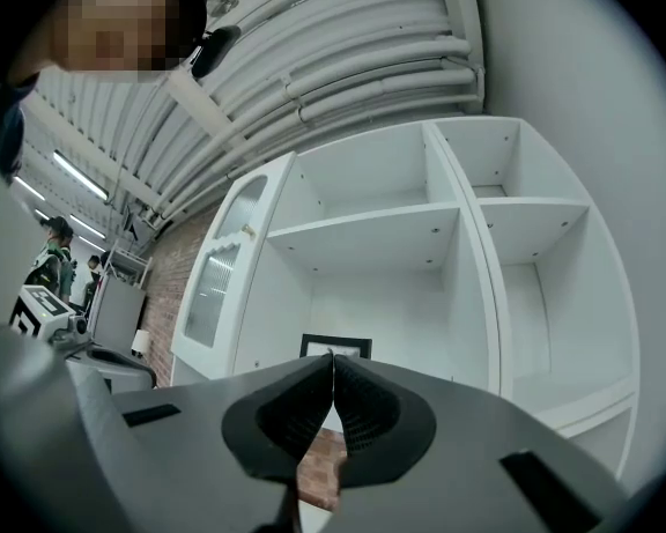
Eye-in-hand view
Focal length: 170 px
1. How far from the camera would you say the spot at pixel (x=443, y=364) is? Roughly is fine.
Around 33 cm
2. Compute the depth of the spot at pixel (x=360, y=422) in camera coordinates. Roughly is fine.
Around 7 cm
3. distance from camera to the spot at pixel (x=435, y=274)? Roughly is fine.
Around 42 cm
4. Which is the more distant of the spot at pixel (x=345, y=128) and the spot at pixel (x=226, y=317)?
The spot at pixel (x=345, y=128)
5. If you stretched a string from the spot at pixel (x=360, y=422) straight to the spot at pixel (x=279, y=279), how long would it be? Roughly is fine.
Around 38 cm
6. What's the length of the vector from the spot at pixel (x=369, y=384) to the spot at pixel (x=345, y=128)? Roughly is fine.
Around 129 cm
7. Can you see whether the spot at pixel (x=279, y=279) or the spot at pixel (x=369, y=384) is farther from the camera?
The spot at pixel (x=279, y=279)
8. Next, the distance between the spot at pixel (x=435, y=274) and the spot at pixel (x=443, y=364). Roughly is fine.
Around 23 cm
